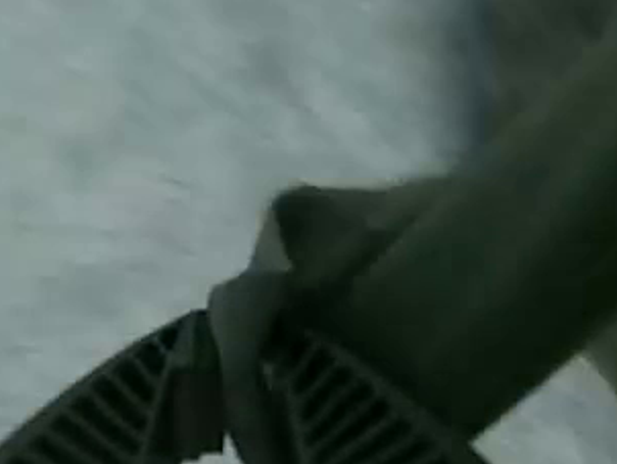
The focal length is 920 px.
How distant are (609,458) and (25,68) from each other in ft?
0.71

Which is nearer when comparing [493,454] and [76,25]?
[493,454]

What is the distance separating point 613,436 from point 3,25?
0.23 metres

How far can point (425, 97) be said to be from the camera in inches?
10.39

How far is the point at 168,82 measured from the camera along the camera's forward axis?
0.948 ft

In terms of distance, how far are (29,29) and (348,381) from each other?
23.0 cm

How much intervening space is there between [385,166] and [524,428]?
82mm

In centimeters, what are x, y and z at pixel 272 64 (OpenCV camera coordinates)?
(-1.1, -5.1, 27.7)

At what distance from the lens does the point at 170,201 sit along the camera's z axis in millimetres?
291

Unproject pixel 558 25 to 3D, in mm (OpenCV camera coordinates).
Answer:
(68, -56, 251)

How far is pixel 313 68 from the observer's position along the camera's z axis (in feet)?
0.90

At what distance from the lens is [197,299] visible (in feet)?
0.95

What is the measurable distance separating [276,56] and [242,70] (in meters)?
0.01

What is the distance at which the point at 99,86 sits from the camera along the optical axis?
0.30 m

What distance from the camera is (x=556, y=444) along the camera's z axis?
25.9cm

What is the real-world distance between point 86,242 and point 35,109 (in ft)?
0.16

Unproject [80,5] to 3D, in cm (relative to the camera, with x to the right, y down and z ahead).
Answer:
(-7.5, -7.5, 29.8)

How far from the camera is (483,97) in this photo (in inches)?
10.20

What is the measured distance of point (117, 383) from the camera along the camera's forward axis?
0.11 metres
